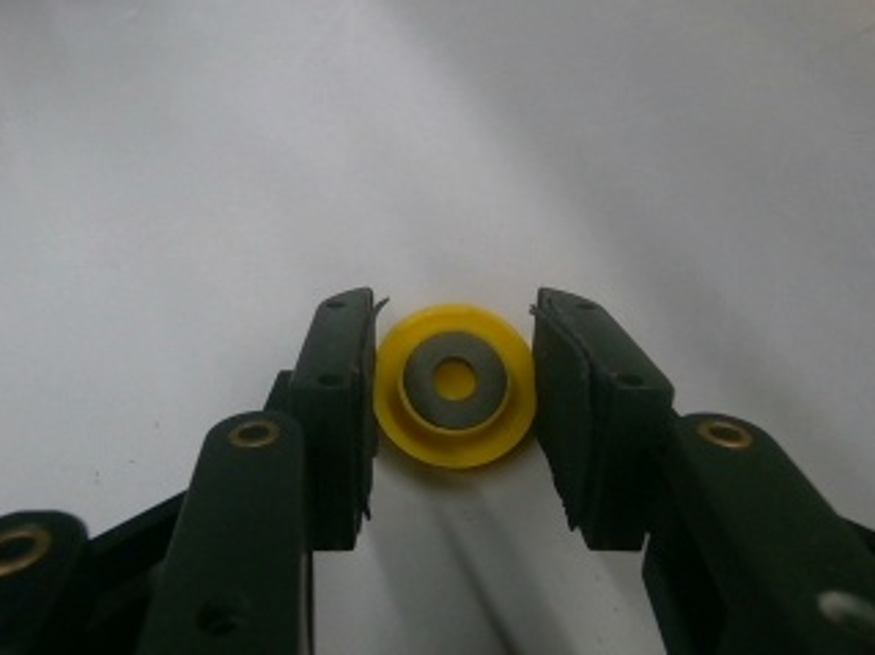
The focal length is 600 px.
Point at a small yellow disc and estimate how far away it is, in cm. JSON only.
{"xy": [432, 439], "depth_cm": 8.8}
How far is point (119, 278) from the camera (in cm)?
12.5
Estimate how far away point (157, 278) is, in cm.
12.5
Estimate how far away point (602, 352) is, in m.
0.075
